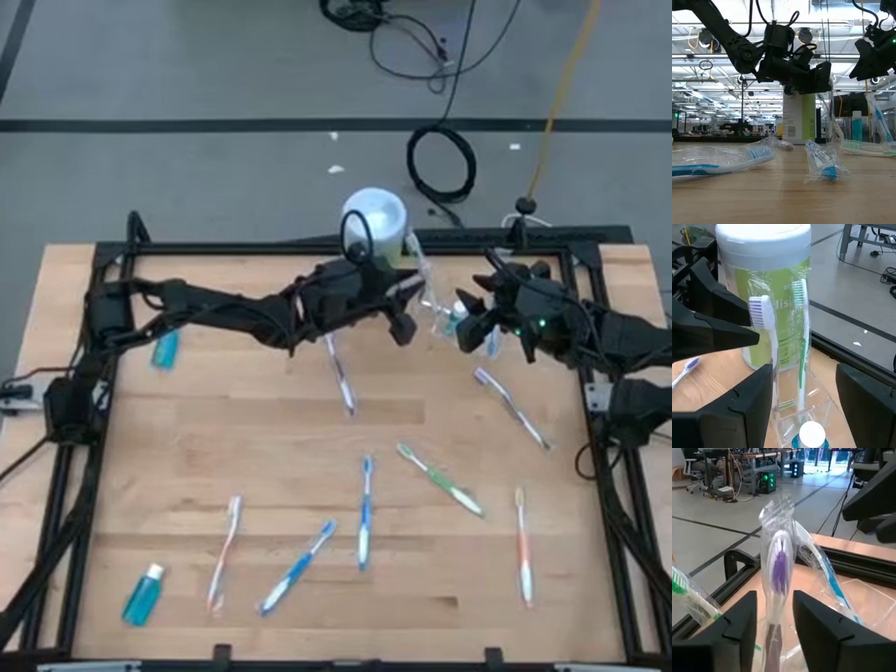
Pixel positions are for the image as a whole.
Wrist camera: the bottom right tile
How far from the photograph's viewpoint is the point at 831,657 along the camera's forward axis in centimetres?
6.6

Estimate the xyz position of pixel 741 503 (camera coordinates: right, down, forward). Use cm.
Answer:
(-84.2, -111.8, 388.4)

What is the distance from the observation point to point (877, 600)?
1.182 feet

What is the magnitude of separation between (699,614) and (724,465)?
15.012 ft

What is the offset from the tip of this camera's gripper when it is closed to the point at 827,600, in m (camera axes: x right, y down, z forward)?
(0.077, 0.048, 0.243)

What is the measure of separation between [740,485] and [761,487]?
496 millimetres

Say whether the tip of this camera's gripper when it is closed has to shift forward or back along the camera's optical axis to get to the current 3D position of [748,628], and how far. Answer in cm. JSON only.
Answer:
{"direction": "back", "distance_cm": 4.1}

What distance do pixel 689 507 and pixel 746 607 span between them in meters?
4.018

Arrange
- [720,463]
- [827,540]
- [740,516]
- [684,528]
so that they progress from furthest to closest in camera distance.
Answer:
[720,463] → [740,516] → [684,528] → [827,540]

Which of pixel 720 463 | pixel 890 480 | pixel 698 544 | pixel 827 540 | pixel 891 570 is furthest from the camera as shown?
pixel 720 463

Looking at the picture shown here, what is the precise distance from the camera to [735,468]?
4.200m

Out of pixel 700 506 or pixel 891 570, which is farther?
pixel 700 506

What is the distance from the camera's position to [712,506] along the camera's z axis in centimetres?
367.5

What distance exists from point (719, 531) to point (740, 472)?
2.059m

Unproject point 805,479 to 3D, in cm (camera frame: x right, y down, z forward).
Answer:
(54.8, -214.4, 549.8)

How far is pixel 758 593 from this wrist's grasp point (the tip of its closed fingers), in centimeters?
24.9

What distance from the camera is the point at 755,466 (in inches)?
164.40

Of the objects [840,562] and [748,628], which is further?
[840,562]

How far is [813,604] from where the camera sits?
8.9cm

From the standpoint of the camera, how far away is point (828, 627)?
0.068m

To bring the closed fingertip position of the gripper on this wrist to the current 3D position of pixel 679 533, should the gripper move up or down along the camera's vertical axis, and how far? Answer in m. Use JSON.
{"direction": "up", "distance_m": 0.383}

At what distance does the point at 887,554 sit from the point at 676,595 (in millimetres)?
483

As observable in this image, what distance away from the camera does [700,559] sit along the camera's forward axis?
2032 mm

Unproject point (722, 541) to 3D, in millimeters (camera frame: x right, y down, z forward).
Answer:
(-770, -228, 2422)

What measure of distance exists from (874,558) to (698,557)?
1.951 m

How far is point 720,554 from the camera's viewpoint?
6.997ft

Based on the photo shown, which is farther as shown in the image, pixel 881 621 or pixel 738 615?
pixel 881 621
